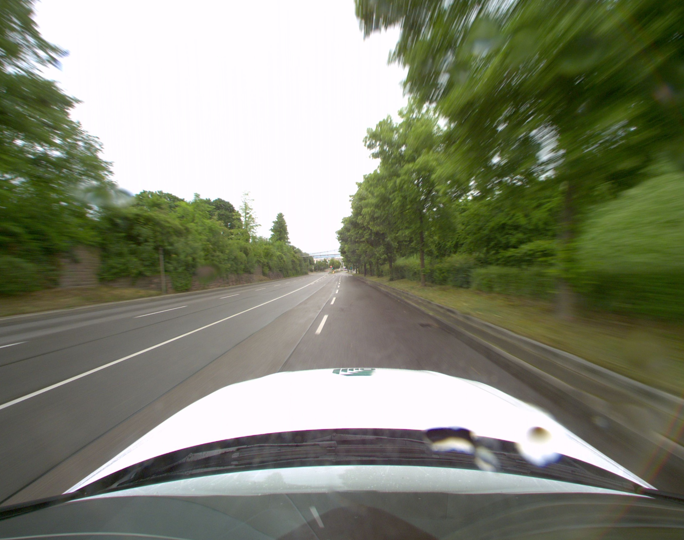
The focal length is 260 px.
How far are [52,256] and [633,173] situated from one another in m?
20.0

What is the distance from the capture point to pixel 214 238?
2774cm

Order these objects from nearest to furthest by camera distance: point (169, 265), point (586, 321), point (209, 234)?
point (586, 321) < point (169, 265) < point (209, 234)

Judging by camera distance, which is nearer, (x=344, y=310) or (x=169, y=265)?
(x=344, y=310)

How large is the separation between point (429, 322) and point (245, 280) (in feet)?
86.9

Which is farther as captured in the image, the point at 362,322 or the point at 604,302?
the point at 362,322

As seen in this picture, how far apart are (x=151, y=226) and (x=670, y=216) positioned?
24.9 meters

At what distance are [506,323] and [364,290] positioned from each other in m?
14.2

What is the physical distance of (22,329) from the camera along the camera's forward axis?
772 cm

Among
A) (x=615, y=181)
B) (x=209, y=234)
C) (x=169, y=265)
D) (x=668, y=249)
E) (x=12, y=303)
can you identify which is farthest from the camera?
(x=209, y=234)

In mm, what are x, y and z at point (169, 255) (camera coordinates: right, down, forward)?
(-11419, -959, 17866)

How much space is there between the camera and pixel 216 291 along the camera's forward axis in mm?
21647

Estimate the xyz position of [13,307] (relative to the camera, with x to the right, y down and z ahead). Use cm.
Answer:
(-1158, 131, 971)

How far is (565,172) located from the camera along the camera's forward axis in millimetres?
3523

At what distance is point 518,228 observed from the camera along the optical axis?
13.5 m

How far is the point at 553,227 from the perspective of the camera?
502 inches

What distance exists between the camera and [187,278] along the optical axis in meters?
18.8

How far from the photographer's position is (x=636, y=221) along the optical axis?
9830mm

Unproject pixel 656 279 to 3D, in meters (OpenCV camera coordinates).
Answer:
(4.73, 0.13, 3.79)

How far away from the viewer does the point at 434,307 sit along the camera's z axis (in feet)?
29.6

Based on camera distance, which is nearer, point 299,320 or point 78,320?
point 299,320

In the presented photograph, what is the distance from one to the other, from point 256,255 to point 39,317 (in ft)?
96.4

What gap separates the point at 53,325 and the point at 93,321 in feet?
2.89
